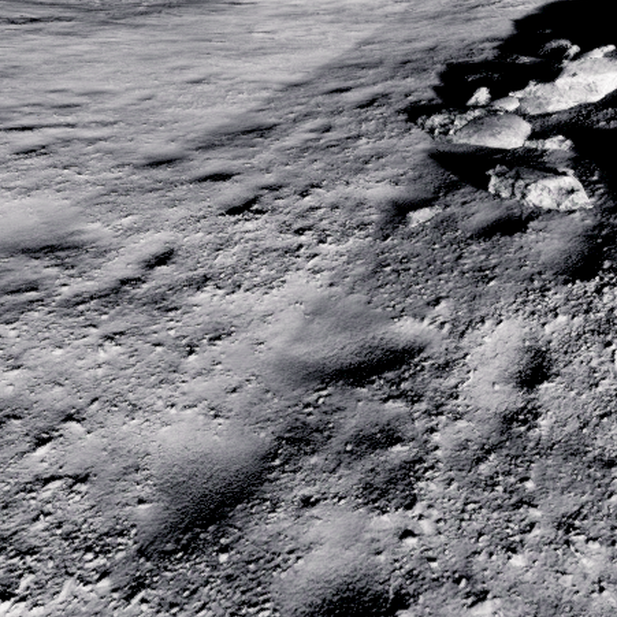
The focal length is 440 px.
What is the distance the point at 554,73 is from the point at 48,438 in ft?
27.6

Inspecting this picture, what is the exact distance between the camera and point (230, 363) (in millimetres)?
4121

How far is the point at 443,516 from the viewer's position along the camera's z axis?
2872 millimetres

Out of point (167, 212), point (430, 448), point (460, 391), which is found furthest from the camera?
point (167, 212)

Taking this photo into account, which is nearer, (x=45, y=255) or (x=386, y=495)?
(x=386, y=495)

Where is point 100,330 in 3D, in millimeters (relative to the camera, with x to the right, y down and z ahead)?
(-2013, 219, 4458)

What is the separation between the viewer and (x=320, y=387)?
3836 millimetres

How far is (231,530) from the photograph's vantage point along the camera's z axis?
2969 mm

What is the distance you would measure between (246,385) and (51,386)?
167 cm

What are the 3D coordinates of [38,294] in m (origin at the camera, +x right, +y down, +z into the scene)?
(-2.82, -0.14, 4.86)

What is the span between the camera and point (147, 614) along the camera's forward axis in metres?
2.65

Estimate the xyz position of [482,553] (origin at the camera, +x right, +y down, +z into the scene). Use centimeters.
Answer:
(111, 155, 267)

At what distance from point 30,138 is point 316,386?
282 inches

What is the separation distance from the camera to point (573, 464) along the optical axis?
3042 millimetres

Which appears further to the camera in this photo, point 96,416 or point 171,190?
point 171,190

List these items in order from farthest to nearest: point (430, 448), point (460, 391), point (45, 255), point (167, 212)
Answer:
1. point (167, 212)
2. point (45, 255)
3. point (460, 391)
4. point (430, 448)

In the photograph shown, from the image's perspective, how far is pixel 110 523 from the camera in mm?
3078

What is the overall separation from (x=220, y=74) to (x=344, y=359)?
9001 mm

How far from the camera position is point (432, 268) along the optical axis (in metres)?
4.64

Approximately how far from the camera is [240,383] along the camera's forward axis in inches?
155

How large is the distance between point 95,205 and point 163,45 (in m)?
8.49

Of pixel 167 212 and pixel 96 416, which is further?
pixel 167 212

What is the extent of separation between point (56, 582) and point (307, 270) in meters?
3.42
